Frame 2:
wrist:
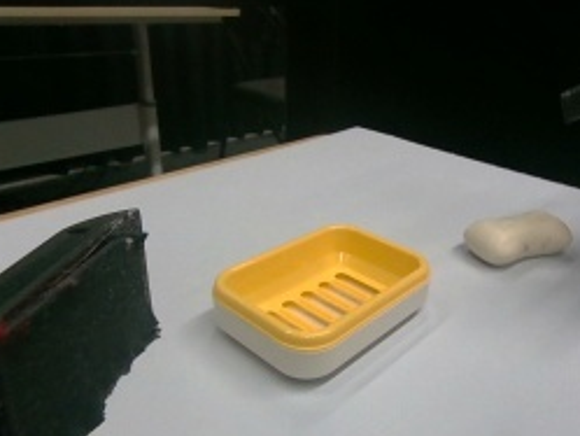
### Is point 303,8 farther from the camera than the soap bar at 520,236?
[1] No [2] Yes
2

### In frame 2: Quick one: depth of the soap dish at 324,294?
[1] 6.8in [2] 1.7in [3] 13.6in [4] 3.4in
3

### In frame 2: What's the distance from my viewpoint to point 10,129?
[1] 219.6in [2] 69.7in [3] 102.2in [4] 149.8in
2

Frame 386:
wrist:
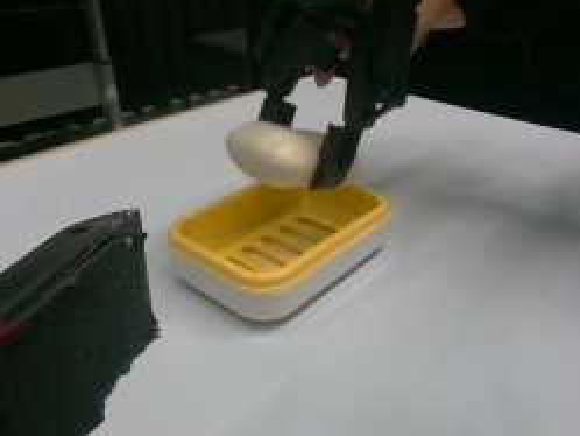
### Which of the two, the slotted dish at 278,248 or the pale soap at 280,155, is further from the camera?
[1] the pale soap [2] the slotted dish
2

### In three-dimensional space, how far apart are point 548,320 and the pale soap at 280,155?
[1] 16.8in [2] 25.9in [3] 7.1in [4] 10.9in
3

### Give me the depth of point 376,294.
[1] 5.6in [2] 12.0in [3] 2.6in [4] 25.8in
2

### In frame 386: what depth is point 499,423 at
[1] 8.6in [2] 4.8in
1

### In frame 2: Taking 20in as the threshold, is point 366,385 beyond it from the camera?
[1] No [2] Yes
1

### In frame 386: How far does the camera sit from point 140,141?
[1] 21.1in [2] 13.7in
1

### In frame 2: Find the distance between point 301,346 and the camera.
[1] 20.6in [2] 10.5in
2

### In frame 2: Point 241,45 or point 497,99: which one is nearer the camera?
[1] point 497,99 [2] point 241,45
1

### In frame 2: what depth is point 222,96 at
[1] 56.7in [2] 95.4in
2

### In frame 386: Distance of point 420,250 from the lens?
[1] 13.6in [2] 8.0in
1

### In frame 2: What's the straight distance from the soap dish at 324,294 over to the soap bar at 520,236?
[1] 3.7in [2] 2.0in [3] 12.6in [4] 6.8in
4

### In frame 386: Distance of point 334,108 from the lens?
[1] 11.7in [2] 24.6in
2

